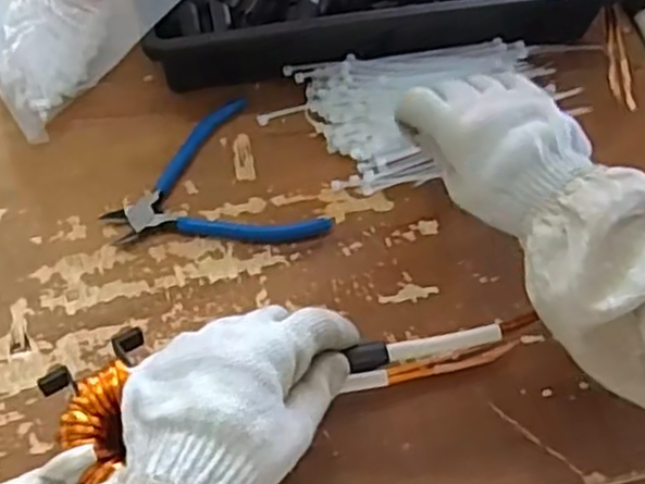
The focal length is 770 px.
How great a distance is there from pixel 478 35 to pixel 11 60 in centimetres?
35.5

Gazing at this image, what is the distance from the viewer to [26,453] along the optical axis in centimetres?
43.9

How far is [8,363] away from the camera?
466 millimetres

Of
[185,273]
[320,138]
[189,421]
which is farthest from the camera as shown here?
[320,138]

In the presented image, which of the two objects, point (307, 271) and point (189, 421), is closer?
point (189, 421)

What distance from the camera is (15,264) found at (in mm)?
500

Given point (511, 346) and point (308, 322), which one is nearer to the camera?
point (308, 322)

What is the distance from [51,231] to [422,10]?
0.314 m

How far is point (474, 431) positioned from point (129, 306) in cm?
22.7

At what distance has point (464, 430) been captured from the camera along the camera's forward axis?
464 mm

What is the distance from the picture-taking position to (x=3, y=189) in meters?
0.529

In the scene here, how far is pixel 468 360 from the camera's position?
48.7cm

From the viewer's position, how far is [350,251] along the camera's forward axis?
523mm

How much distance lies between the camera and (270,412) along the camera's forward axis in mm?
370

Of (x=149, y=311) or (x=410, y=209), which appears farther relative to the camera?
(x=410, y=209)

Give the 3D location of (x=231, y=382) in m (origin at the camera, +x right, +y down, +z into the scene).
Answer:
(-0.044, 0.068, 0.372)

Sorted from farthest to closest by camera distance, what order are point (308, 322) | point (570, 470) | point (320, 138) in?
point (320, 138) > point (570, 470) > point (308, 322)

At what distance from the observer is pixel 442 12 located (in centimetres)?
57.8

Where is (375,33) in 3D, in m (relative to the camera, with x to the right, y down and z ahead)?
(0.040, -0.158, 0.579)

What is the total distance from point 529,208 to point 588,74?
0.200 meters

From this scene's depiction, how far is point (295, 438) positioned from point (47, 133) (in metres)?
0.314

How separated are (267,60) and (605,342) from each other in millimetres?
311

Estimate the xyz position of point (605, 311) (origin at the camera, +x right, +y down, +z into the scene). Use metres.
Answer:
(0.145, 0.036, 0.408)
